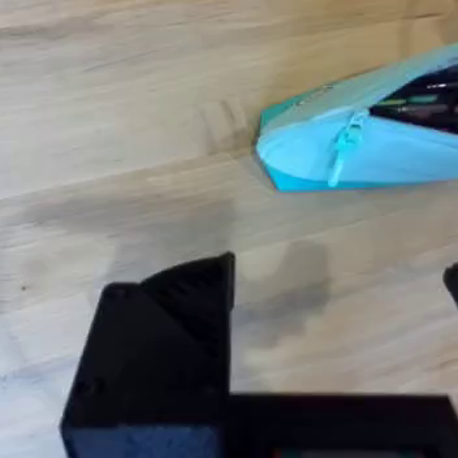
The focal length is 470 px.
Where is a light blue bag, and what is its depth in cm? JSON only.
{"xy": [331, 147], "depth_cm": 37.5}
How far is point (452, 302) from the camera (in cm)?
47.2
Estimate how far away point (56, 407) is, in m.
0.393
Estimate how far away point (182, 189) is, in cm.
41.9
